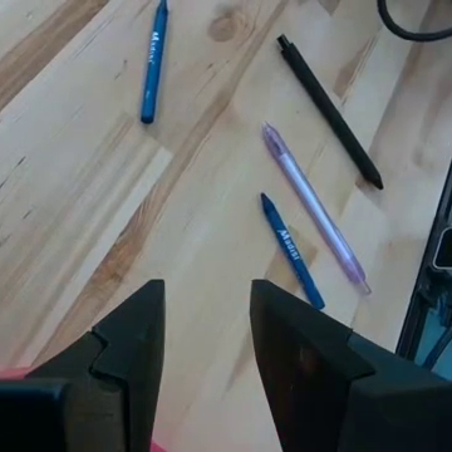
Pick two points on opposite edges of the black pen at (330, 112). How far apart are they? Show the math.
True span ~ 14.6 cm
Edges: (279, 36), (381, 189)
Span in the image = sqrt((381 - 279)**2 + (189 - 36)**2) = 184 px
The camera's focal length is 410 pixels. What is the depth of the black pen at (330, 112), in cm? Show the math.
Depth = focal length * true span / span in the image = 410 * 14.6 / 184 = 32.5 cm
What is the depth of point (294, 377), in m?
0.08
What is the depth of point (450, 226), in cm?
34.3
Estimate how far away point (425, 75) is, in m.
0.40
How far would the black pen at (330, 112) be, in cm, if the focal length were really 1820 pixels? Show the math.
Depth = focal length * true span / span in the image = 1820 * 14.6 / 184 = 144.4 cm
